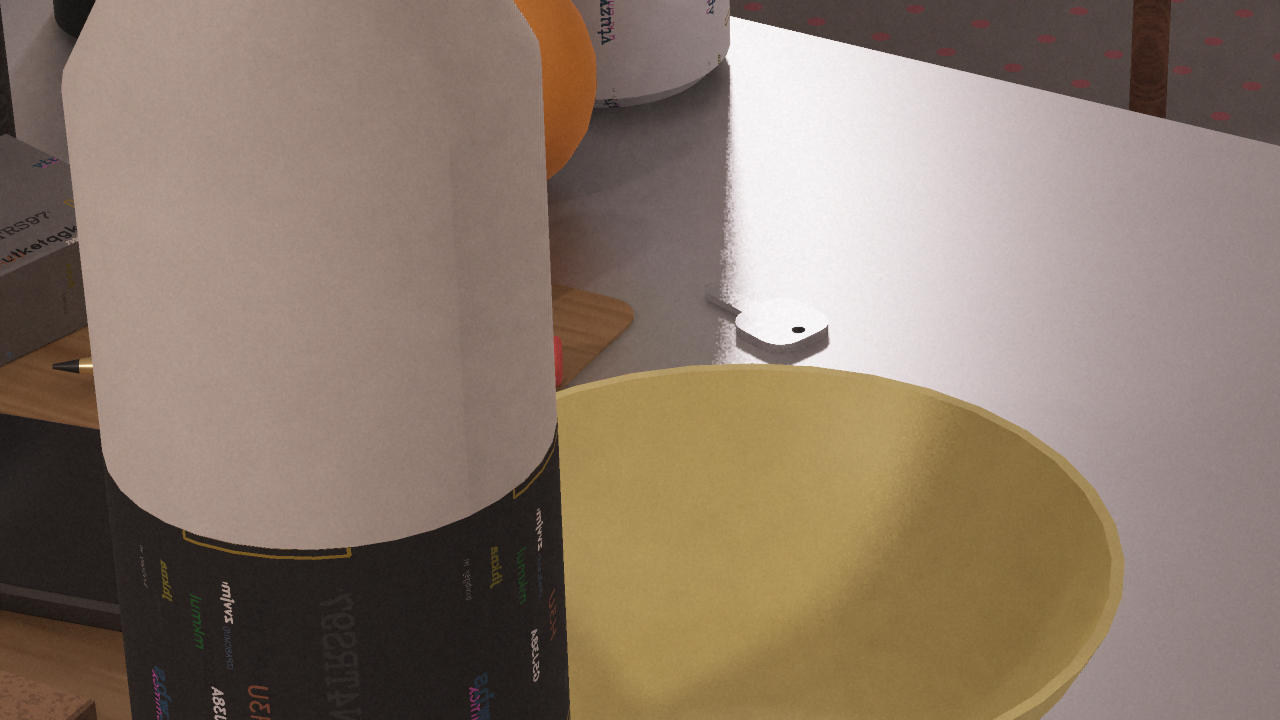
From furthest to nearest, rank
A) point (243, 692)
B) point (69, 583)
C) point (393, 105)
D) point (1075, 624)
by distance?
point (69, 583) → point (1075, 624) → point (243, 692) → point (393, 105)

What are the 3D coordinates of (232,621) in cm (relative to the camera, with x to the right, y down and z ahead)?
(-7.6, 4.9, 72.7)

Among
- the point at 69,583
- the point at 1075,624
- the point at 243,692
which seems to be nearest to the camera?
the point at 243,692

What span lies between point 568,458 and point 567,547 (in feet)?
0.075

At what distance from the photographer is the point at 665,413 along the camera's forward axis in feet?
3.215

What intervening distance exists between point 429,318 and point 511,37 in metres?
0.053

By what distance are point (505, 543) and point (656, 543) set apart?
241mm

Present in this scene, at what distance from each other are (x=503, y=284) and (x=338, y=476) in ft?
0.151

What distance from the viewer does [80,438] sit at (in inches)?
40.63

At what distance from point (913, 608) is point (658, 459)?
0.076 m

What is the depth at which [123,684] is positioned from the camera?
3.109 feet

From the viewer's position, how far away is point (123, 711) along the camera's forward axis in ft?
3.076

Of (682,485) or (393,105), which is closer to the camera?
(393,105)

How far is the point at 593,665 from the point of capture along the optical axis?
944 millimetres

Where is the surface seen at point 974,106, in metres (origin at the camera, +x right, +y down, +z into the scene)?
(0.104, -0.079, 1.208)

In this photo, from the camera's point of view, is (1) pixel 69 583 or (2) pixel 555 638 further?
(1) pixel 69 583

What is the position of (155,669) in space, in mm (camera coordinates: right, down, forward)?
(-93, 60, 748)

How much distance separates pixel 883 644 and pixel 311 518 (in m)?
0.268

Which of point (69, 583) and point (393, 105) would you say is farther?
point (69, 583)

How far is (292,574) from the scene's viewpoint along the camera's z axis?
71.8cm

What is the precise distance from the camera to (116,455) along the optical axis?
2.397ft

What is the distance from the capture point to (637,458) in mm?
978

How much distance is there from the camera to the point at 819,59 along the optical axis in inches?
48.80
